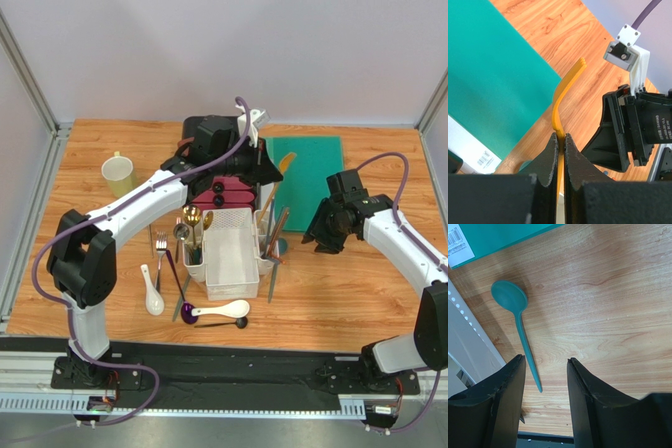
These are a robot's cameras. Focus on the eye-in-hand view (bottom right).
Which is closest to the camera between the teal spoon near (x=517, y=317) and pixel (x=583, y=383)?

Going with pixel (x=583, y=383).

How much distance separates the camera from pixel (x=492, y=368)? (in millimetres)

Close to 222 millimetres.

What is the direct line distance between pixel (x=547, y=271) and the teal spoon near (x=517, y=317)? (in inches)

That's roughly 2.7 inches.

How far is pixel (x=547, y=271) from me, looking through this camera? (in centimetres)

It's roughly 20.2 centimetres from the lens.

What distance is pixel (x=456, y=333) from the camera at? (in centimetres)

Estimated at 19.1 centimetres.

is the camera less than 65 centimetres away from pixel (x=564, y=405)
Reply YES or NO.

YES

